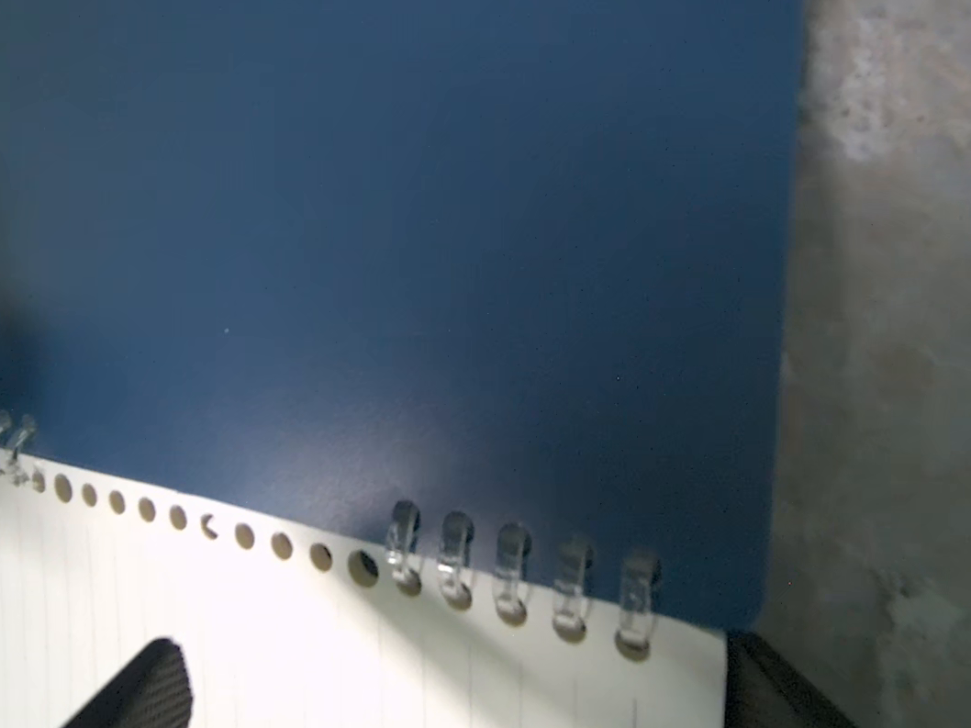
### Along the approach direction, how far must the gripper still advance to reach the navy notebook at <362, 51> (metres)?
0.057 metres more.

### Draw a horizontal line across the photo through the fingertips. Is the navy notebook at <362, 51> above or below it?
In the photo, the navy notebook at <362, 51> is above the fingertips.

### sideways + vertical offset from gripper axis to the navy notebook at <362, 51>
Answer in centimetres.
It's 1.3 centimetres to the left and 7.9 centimetres up in the gripper's frame.

